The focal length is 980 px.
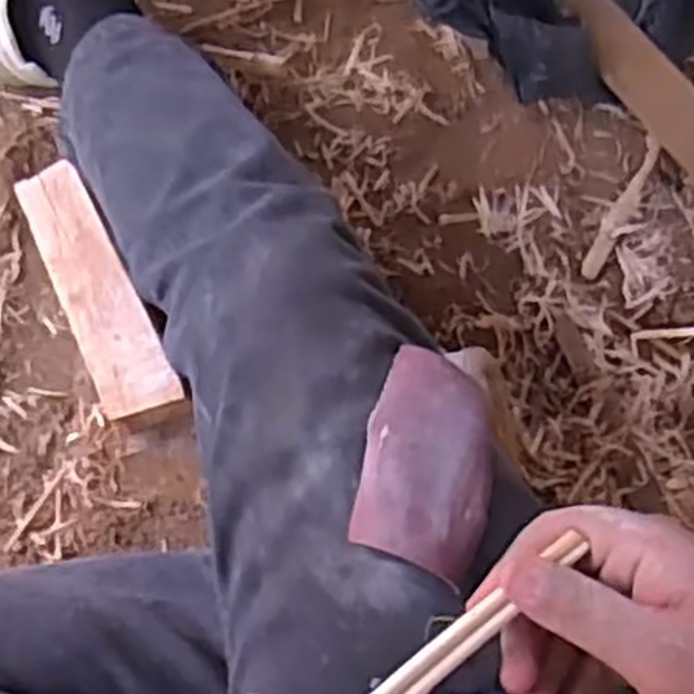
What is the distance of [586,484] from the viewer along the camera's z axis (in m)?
0.72

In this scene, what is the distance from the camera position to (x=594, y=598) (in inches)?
13.89

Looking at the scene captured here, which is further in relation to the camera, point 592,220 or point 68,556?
point 592,220

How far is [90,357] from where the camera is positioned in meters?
0.74

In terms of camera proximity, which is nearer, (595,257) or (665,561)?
(665,561)

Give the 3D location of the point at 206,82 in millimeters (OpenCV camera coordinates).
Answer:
(-93, -176, 657)

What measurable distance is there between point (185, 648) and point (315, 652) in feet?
0.46

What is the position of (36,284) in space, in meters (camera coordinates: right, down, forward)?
(-0.251, -0.051, 0.804)

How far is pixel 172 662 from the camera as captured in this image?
0.58 meters

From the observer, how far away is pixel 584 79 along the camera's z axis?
84.1 cm

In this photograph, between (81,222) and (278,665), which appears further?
(81,222)

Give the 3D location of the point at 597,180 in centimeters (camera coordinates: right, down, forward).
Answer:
(21.6, -14.3, 83.9)

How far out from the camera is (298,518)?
0.48m

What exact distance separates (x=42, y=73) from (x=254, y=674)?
1.739 ft

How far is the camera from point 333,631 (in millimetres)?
465

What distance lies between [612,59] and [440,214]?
20.4cm

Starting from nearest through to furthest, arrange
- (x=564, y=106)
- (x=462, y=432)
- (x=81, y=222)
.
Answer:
(x=462, y=432) → (x=81, y=222) → (x=564, y=106)

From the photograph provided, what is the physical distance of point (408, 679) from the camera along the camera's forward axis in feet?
1.22

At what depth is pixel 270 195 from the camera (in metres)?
0.56

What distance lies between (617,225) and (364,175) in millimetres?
217

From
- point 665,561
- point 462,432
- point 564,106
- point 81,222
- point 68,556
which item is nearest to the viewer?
point 665,561

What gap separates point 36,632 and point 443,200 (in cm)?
47.7

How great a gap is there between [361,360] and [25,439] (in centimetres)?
36.2
